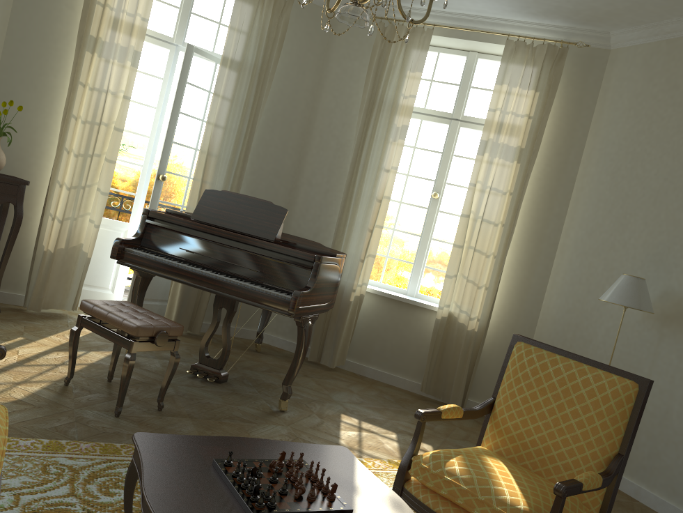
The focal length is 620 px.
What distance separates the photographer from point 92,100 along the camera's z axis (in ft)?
17.5

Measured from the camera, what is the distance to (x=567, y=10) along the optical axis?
520cm

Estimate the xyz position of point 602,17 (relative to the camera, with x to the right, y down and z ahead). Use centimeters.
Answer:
(218, -199, 515)

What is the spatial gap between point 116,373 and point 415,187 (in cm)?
345

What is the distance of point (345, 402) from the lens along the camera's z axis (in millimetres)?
5045

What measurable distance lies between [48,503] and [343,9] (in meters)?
2.27

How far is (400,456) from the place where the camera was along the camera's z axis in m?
4.10

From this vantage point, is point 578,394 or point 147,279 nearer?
point 578,394

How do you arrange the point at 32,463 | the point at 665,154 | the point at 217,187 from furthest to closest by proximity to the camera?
the point at 217,187 > the point at 665,154 > the point at 32,463

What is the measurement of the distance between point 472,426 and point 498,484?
297cm

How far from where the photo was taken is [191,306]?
600 centimetres

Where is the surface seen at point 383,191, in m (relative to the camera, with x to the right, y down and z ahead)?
(0.40, -0.62, 5.86)

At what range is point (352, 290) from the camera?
590 centimetres

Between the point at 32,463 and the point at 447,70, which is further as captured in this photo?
the point at 447,70

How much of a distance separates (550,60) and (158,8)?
370cm

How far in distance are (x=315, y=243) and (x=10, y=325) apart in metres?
2.53

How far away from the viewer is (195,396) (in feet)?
14.1

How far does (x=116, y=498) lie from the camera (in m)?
2.69

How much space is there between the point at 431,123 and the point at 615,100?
5.72ft

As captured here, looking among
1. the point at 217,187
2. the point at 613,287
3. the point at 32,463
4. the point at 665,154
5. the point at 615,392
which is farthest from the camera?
the point at 217,187

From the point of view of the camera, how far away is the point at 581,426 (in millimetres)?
2633

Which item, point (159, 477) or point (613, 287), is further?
point (613, 287)

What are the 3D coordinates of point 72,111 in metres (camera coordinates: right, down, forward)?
(-2.33, -1.25, 5.35)
